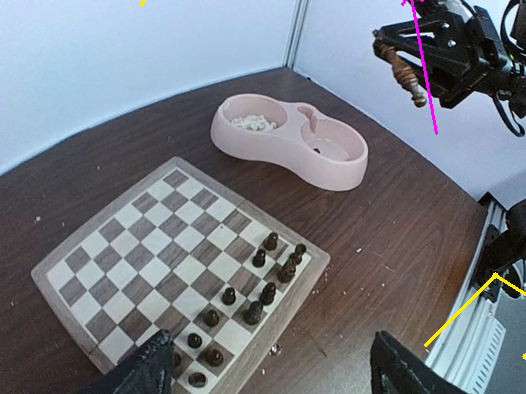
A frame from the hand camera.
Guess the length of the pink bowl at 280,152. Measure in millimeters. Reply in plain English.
In the real world, the longest dimension of the pink bowl at 280,152 is about 285 mm.
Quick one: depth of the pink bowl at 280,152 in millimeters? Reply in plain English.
The depth of the pink bowl at 280,152 is 471 mm.
